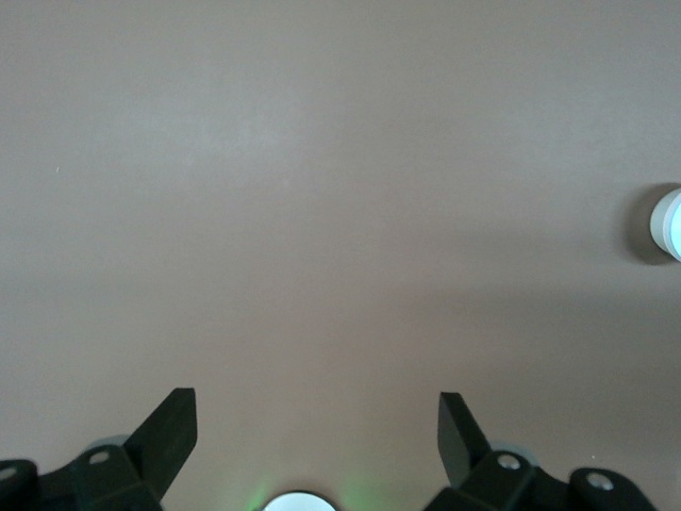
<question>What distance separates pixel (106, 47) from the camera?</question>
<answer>around 23.3 inches</answer>
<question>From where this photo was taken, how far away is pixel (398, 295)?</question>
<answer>around 25.1 inches</answer>
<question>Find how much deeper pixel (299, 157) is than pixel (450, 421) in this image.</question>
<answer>around 18.7 inches</answer>
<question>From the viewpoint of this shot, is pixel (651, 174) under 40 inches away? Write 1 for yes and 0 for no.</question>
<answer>1</answer>
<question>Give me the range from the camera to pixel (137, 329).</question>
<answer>around 26.3 inches</answer>
